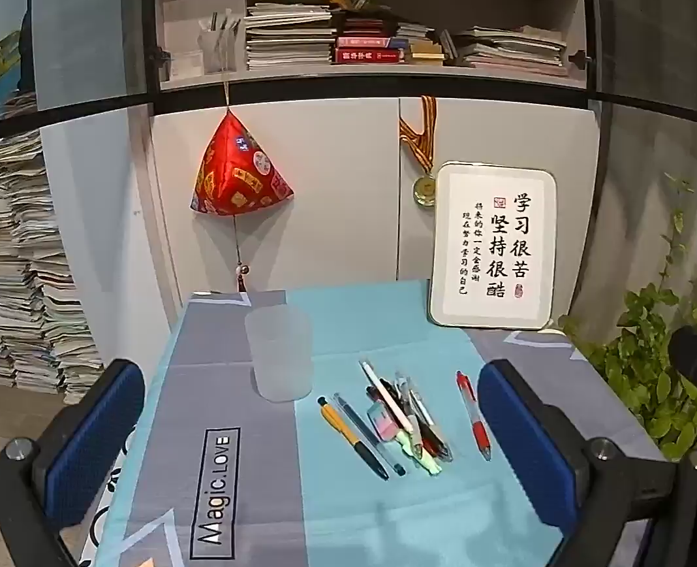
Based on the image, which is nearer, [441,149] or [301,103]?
[301,103]

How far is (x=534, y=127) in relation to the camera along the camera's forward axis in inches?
31.33

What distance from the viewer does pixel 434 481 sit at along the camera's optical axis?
35.3 centimetres

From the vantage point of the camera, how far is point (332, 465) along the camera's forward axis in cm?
37.4

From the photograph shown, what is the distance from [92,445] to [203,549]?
29.0 centimetres

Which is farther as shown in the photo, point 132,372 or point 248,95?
point 248,95

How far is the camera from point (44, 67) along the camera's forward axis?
54.5 cm

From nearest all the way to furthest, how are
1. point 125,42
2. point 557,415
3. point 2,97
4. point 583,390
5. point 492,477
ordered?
point 557,415 → point 492,477 → point 583,390 → point 125,42 → point 2,97

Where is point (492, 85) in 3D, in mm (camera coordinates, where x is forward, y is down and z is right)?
(764, -424, 326)

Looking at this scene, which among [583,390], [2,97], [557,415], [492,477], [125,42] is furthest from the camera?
[2,97]

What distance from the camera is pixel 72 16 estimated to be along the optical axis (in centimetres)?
50.3

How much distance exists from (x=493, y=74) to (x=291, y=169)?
497 mm

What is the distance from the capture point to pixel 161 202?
78.9 centimetres

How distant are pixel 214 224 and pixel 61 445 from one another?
814 mm

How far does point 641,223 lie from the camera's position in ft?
2.576

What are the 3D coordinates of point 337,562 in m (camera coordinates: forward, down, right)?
(0.277, 0.235, -0.004)

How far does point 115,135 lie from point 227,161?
253 mm

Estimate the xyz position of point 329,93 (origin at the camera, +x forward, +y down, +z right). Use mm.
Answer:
(743, -380, -33)

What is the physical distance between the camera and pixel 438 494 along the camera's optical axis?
338 millimetres

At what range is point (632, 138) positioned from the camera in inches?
30.05

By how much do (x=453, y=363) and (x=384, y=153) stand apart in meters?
0.474

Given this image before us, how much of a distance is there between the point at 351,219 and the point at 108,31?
64.2 cm

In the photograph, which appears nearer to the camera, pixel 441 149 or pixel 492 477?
pixel 492 477
